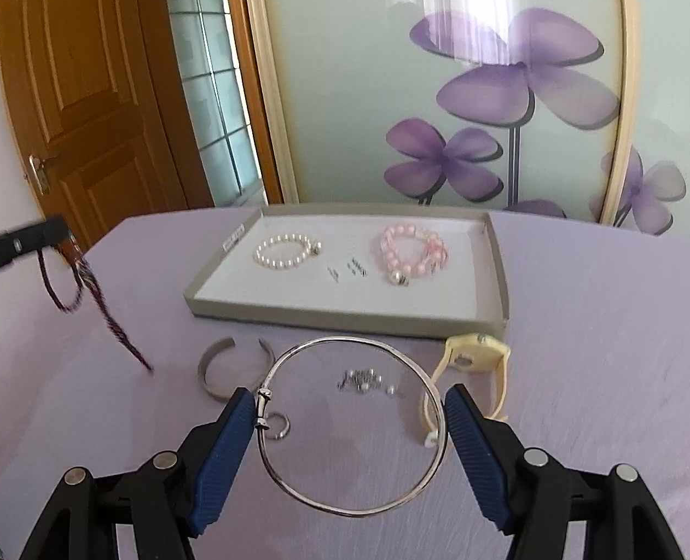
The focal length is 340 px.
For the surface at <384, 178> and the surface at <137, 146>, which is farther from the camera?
The surface at <137, 146>.
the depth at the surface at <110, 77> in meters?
Roughly 1.048 metres.
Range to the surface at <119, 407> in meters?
Roughly 0.235 metres.
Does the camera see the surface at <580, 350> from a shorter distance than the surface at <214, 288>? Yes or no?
Yes.
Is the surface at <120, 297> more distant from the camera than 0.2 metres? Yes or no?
Yes.
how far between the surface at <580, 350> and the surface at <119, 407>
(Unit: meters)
Roughly 0.404 metres.
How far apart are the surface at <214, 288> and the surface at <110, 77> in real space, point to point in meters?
Roughly 1.505 metres.
